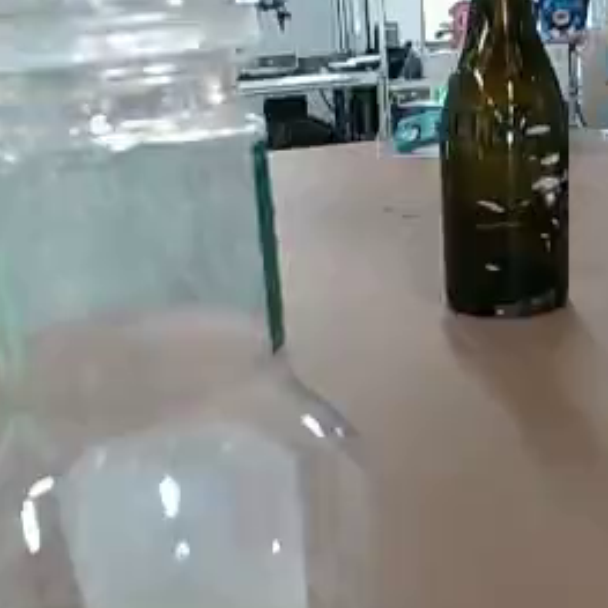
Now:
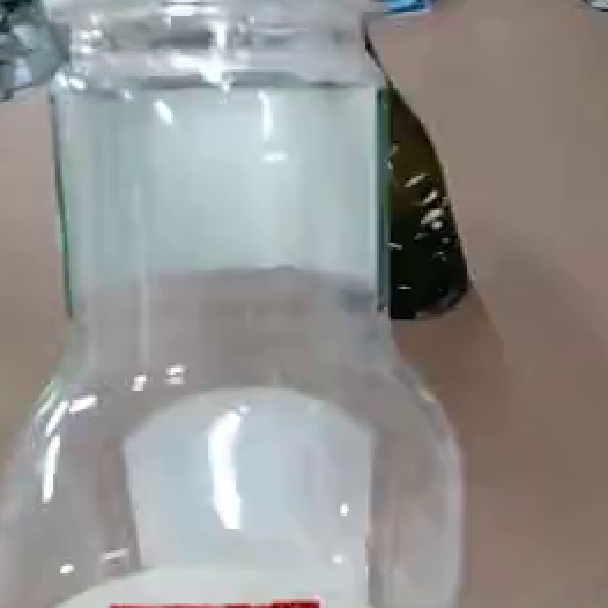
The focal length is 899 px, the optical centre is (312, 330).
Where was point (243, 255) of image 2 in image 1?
moved
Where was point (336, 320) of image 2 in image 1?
moved
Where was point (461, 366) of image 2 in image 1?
[546, 355]
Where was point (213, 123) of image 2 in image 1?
moved
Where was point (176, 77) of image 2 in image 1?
moved
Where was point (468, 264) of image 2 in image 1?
[567, 291]
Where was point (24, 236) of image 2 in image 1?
hidden
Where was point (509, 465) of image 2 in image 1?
[600, 435]
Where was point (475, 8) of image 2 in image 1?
[600, 160]
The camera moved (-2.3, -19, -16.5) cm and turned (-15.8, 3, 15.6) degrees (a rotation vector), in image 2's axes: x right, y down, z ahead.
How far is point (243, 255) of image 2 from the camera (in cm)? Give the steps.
In image 1: it moved, so can't triangulate
Estimated depth ≈ 10.2 cm
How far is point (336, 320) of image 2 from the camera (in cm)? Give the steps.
In image 1: it moved, so can't triangulate
Estimated depth ≈ 10.4 cm
